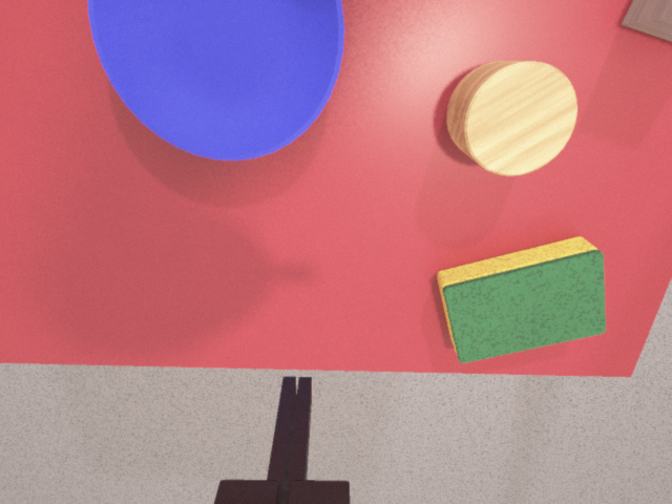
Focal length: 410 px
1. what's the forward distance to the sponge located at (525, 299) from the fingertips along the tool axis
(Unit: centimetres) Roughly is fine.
14cm.
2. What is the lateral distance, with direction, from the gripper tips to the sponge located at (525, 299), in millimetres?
Right: 150mm.
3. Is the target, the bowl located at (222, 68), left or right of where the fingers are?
Left.
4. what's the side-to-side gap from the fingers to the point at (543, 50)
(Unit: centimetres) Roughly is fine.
Right: 14cm.
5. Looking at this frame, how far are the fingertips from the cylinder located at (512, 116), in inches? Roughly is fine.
7in.
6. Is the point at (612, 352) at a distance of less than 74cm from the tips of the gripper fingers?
Yes.
